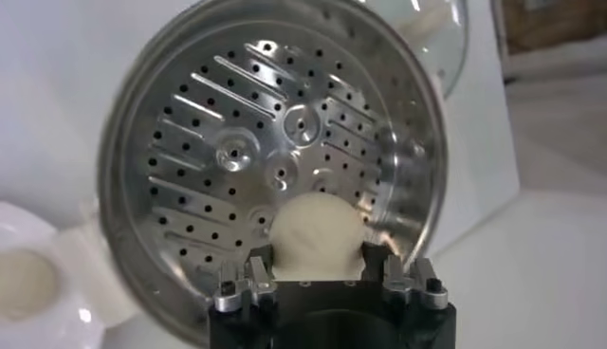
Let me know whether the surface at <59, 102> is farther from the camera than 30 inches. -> no
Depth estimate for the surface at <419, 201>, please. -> That's 33.1 centimetres.
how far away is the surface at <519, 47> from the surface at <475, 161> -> Approximately 105.5 centimetres.
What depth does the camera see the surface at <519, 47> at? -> It's 133.6 centimetres away.
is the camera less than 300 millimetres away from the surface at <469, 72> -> no
